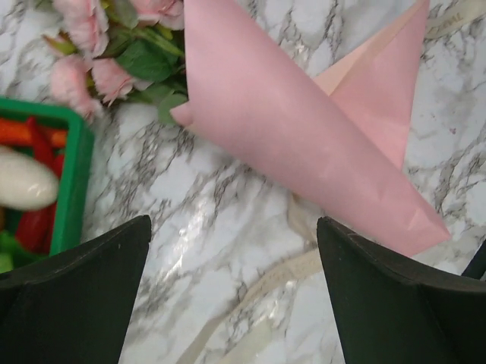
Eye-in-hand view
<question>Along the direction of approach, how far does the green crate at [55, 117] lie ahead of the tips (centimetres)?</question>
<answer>Approximately 16.0 cm.</answer>
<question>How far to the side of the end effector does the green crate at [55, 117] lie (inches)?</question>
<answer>Estimate: 7.2 in to the left.</answer>
